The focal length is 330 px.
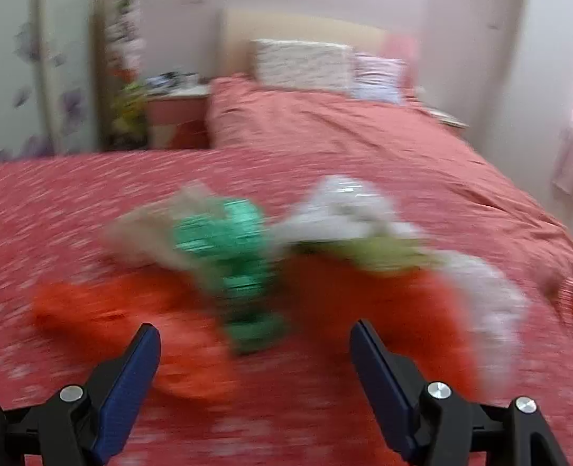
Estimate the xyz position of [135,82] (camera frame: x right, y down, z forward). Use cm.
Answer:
(-100.1, -103.5, 187.1)

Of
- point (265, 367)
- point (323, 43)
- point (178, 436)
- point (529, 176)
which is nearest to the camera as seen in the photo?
point (178, 436)

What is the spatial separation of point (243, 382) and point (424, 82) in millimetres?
2914

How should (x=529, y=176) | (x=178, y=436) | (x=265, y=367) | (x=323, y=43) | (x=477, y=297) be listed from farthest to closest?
(x=529, y=176)
(x=323, y=43)
(x=477, y=297)
(x=265, y=367)
(x=178, y=436)

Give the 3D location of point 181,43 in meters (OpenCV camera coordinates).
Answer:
(-0.703, -1.342, 1.927)

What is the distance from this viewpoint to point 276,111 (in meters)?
1.581

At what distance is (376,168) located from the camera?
0.484 m

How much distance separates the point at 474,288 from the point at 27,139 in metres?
1.698

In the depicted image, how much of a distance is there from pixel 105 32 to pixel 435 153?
6.980 ft

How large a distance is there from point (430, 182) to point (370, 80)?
6.419 feet

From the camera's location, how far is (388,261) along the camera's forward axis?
0.609ft

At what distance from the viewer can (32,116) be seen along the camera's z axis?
3.728ft

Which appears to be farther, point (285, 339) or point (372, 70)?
point (372, 70)

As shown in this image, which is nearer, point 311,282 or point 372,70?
point 311,282

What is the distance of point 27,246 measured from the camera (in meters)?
0.244

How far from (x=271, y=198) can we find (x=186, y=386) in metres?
0.248

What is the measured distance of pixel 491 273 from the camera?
0.255 metres

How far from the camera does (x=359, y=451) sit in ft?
0.513

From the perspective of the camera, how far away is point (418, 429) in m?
0.064

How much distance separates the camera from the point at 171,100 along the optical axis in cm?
182.4

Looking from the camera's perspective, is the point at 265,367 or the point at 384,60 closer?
the point at 265,367

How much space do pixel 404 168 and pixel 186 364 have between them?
462mm

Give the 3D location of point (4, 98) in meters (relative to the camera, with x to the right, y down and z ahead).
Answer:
(-1.140, -0.582, 0.876)
